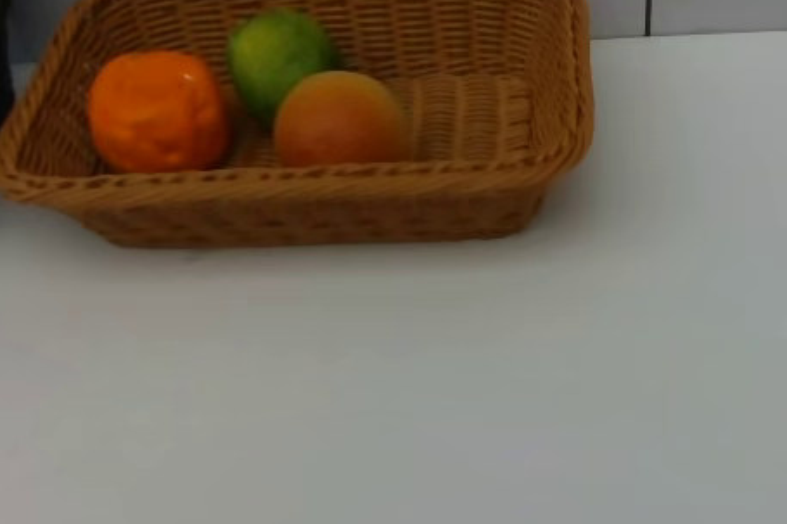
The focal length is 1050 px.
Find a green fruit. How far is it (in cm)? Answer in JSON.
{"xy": [279, 47], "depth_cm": 56.1}
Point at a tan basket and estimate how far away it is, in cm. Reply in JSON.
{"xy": [479, 47], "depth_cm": 64.1}
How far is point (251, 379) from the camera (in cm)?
49.4
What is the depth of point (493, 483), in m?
0.448
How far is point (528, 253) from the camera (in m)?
0.543
